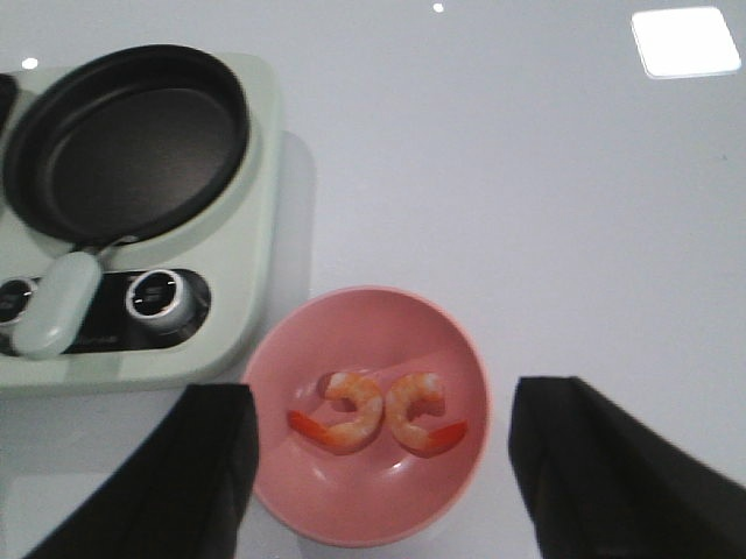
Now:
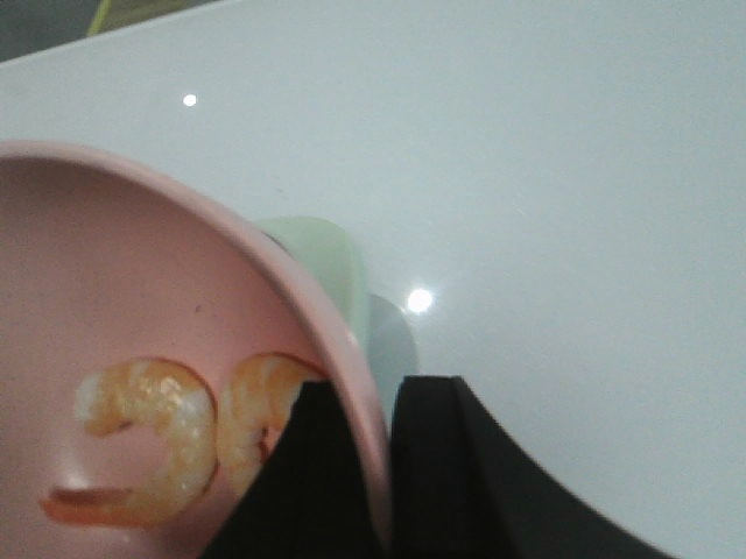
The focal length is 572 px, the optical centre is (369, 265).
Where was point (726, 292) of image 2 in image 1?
[525, 116]
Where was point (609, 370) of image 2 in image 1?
[451, 165]
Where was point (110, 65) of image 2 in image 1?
out of view
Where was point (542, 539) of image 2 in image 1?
on the gripper
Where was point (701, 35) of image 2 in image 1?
out of view
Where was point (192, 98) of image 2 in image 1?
out of view
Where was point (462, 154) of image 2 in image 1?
[346, 30]
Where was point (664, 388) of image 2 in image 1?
[486, 172]
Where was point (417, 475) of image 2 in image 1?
on the gripper
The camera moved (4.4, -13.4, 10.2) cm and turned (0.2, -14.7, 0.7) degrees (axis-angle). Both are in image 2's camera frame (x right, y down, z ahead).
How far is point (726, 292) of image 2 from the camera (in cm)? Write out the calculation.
Same point in image 1: (525, 116)
Lens distortion: small
With the camera's turn undone = (525, 116) rotated by (-0.2, 14.7, -0.7) degrees = (696, 98)
Disparity in y = 98 − 292 = -194 px
Pixels from centre = 98 − 265 = -167 px
Depth = (focal length × move down − pixels from centre × move ahead) ÷ disparity = (572 × (-13.4) − (-167) × 10.2) ÷ (-194) = (-7664.8 − (-1703.4)) ÷ (-194) = -5961.4 ÷ (-194) = 30.7 cm
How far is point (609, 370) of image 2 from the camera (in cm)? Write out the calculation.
Same point in image 1: (451, 165)
Lens distortion: small
With the camera's turn undone = (451, 165) rotated by (-0.2, 14.7, -0.7) degrees = (609, 158)
Disparity in y = 158 − 370 = -212 px
Pixels from centre = 158 − 265 = -107 px
Depth = (focal length × move down − pixels from centre × move ahead) ÷ disparity = (572 × (-13.4) − (-107) × 10.2) ÷ (-212) = (-7664.8 − (-1091.4)) ÷ (-212) = -6573.4 ÷ (-212) = 31.0 cm
